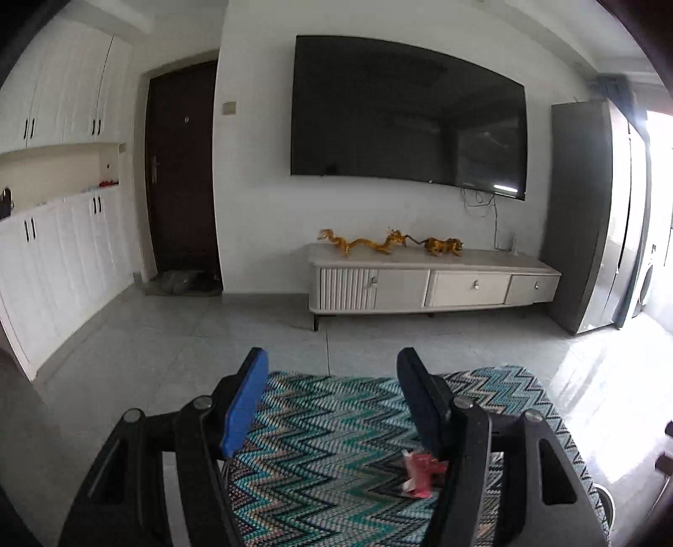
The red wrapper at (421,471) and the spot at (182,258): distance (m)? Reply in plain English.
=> Taking depth into account, the red wrapper at (421,471) and the spot at (182,258) are 2.42 m apart.
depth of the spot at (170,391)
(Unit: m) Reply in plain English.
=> In this image, the depth of the spot at (170,391) is roughly 0.91 m.
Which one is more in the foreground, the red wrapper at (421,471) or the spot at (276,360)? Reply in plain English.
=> Comparing the red wrapper at (421,471) with the spot at (276,360), the nearer to the camera is the red wrapper at (421,471).
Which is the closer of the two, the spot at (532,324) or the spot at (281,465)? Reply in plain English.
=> Between the spot at (532,324) and the spot at (281,465), the one that comes first in depth is the spot at (281,465).
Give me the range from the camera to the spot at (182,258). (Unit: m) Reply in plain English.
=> The camera sees the spot at (182,258) at a depth of 2.09 m.
